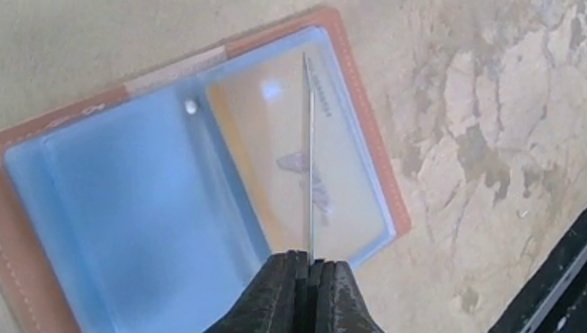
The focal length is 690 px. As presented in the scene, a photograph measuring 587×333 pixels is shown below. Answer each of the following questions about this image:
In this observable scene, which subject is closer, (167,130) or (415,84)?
(167,130)

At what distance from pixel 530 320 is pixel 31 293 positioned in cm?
27.0

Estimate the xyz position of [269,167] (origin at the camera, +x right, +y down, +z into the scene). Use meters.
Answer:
(-0.008, 0.000, 0.261)

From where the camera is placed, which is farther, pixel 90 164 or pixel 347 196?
pixel 347 196

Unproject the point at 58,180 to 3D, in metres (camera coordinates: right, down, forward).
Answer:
(-0.068, 0.004, 0.207)

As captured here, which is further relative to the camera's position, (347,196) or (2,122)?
(347,196)

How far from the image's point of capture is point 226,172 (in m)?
0.246

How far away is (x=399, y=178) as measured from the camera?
315 mm

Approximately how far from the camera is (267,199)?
0.258 m

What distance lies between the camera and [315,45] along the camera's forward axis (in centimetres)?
28.2

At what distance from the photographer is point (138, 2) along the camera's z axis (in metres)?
0.240

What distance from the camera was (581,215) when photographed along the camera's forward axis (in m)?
0.412

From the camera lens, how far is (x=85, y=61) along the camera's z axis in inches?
9.02

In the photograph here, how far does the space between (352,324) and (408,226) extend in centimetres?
22.3

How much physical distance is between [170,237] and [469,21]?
0.664 feet

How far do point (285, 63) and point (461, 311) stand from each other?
0.158 metres

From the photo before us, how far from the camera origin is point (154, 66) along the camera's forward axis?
0.799ft

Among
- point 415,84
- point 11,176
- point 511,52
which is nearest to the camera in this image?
point 11,176

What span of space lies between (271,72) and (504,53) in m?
0.161

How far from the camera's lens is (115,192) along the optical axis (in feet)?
0.714

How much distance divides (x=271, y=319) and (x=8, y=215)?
134 millimetres

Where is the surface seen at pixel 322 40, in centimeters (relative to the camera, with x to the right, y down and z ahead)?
(1.2, -5.2, 28.5)

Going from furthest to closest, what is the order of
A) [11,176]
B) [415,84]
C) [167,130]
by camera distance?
1. [415,84]
2. [167,130]
3. [11,176]
